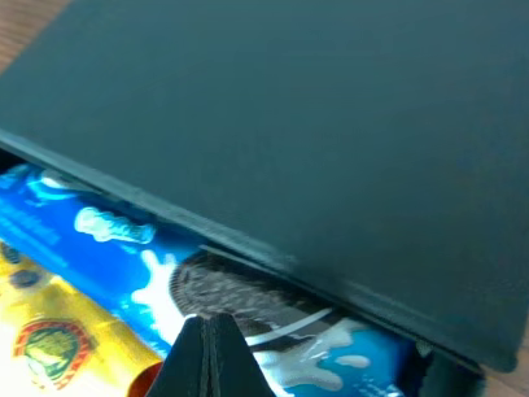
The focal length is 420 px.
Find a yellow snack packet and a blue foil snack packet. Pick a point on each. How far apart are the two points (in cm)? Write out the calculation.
Yellow snack packet: pixel (49, 367), depth ≈ 13.9 cm
Blue foil snack packet: pixel (145, 266), depth ≈ 12.8 cm
Difference across the image ≈ 4.9 cm
Depth difference = 13.9 - 12.8 = 1.1 cm
Straight-line distance = √(difference across the image² + depth difference²) = √(4.9² + 1.1²) = 5.0 cm
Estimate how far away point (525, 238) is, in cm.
10.1
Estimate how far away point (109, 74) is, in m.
0.166
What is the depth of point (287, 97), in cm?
14.0
